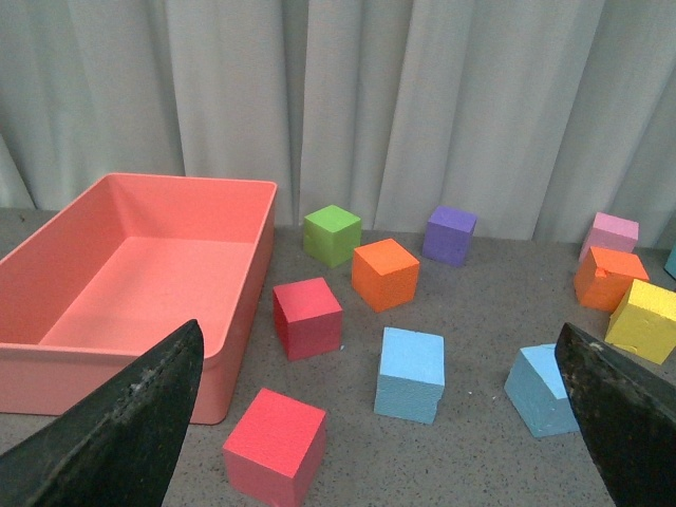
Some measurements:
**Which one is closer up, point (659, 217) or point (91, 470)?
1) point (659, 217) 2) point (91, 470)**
2) point (91, 470)

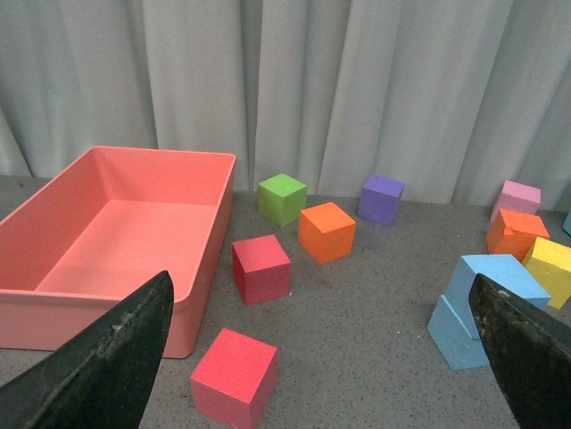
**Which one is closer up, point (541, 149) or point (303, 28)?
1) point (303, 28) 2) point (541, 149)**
1) point (303, 28)

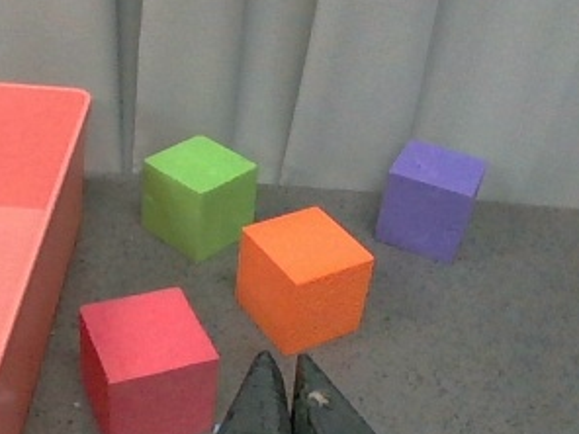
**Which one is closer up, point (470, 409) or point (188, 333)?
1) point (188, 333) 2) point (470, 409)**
1) point (188, 333)

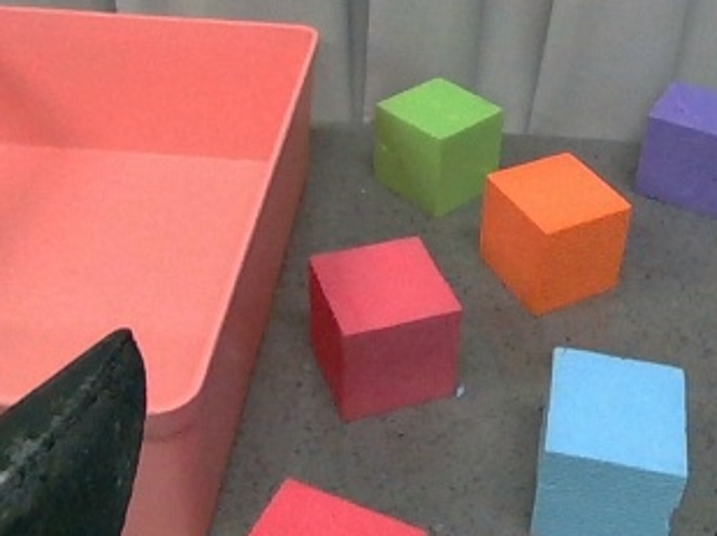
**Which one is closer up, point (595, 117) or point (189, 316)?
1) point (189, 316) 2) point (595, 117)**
1) point (189, 316)

